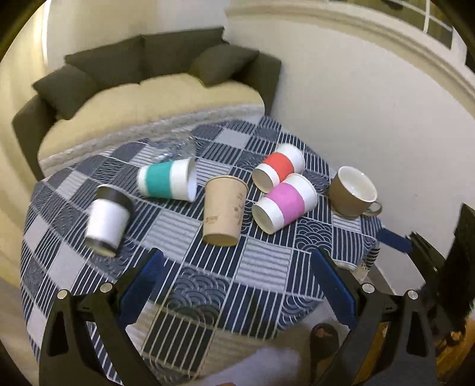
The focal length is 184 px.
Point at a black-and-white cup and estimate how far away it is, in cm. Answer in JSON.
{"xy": [109, 221], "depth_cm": 20.9}
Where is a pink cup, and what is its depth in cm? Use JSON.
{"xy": [285, 206], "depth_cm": 26.5}
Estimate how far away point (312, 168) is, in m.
0.428
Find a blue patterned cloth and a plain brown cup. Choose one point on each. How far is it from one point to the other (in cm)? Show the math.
Blue patterned cloth: at (262, 267), depth ≈ 25.6 cm
Plain brown cup: at (224, 215), depth ≈ 24.3 cm
Gap across the image ≈ 9.5 cm
Depth gap = 25.6 − 24.3 = 1.3 cm
Distance = √(gap across the image² + depth gap²) = √(9.5² + 1.3²) = 9.6 cm
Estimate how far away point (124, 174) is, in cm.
33.7
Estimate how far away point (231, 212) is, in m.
0.248
